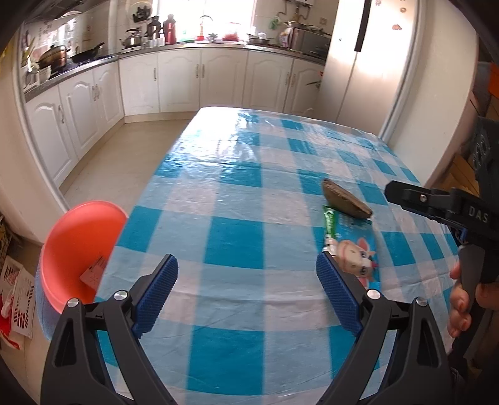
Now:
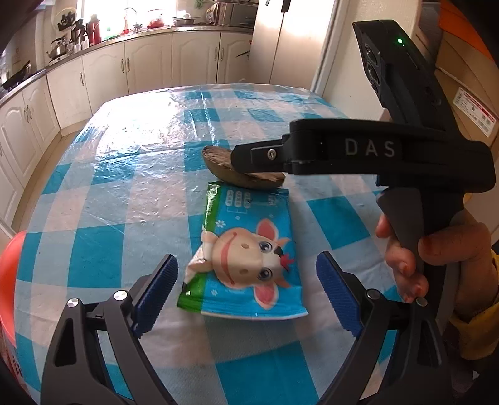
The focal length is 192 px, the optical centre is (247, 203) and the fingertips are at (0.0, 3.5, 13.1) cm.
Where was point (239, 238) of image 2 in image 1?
[349, 246]
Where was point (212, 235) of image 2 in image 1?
[335, 241]
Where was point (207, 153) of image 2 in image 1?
[327, 184]
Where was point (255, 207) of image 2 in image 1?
[356, 229]
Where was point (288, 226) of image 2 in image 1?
[374, 245]
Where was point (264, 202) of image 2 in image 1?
[360, 226]
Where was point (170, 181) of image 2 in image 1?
[294, 198]
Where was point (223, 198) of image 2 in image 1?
[337, 219]
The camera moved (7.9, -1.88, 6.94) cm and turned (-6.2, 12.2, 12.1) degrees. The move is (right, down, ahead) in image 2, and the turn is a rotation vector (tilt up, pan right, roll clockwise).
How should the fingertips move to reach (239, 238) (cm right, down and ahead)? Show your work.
In image 1: (349, 246)
Lens distortion: too large to triangulate
Depth ≈ 13.2 cm
Right of the camera = (x − centre x) × depth ÷ focal length = (239 − 247) × 13.2 ÷ 192 = -0.5 cm
Down from the camera = (y − centre y) × depth ÷ focal length = (238 − 203) × 13.2 ÷ 192 = 2.4 cm
Offset = (right, down, depth) − fingertips = (-0.5, 2.4, 13.2) − (0.0, 3.5, 13.1) = (-0.5, -1.1, 0.1) cm
If I closed now, would that point be between the fingertips? yes
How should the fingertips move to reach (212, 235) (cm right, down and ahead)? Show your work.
In image 1: (335, 241)
Lens distortion: too large to triangulate
Depth ≈ 12.9 cm
Right of the camera = (x − centre x) × depth ÷ focal length = (212 − 247) × 12.9 ÷ 192 = -2.4 cm
Down from the camera = (y − centre y) × depth ÷ focal length = (235 − 203) × 12.9 ÷ 192 = 2.1 cm
Offset = (right, down, depth) − fingertips = (-2.4, 2.1, 12.9) − (0.0, 3.5, 13.1) = (-2.4, -1.4, -0.2) cm
If I closed now, would that point be between the fingertips? maybe
